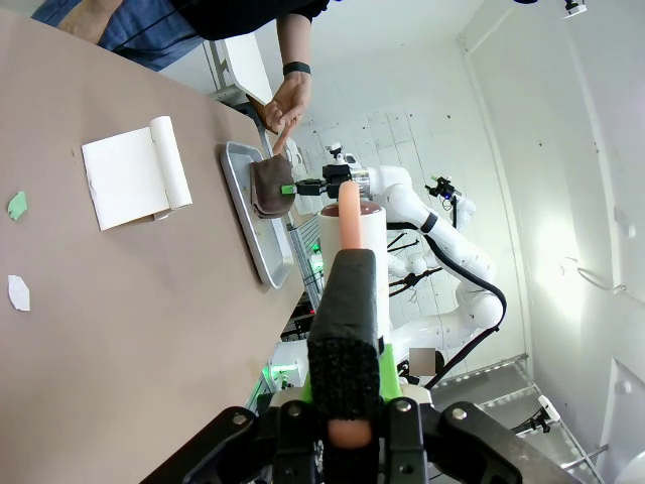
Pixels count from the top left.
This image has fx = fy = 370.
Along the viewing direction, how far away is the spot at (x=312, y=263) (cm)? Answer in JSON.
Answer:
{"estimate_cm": 220.4}
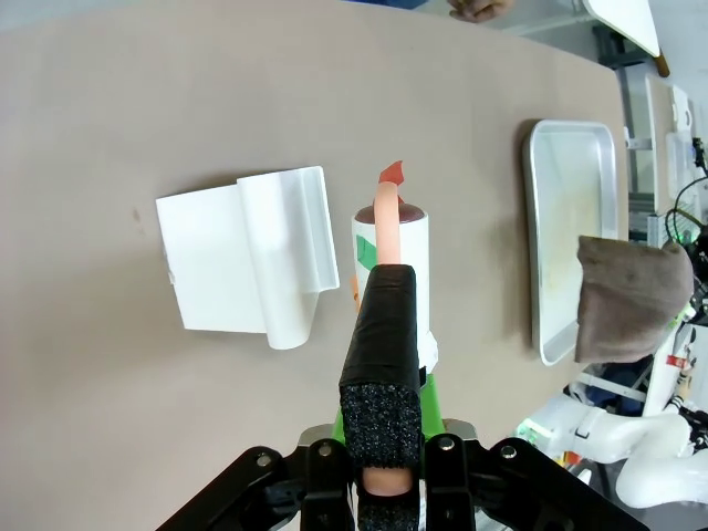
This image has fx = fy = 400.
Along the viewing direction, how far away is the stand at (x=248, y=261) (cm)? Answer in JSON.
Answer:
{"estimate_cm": 25.3}
